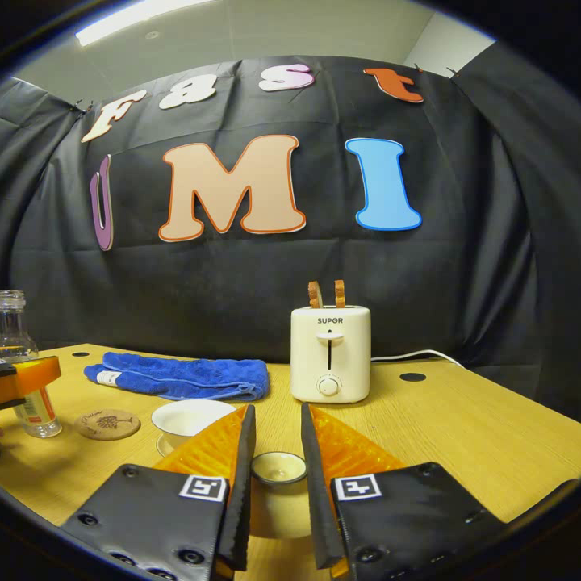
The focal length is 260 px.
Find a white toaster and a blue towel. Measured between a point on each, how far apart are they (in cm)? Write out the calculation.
White toaster: pixel (329, 329), depth ≈ 37.4 cm
Blue towel: pixel (168, 378), depth ≈ 43.8 cm
Difference in the image plane ≈ 31.5 cm
Depth difference = 43.8 − 37.4 = 6.4 cm
Straight-line distance = √(difference in the image plane² + depth difference²) = √(31.5² + 6.4²) = 32.1 cm
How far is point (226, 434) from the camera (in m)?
0.104
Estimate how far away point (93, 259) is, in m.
0.662
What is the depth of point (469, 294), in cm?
53.3
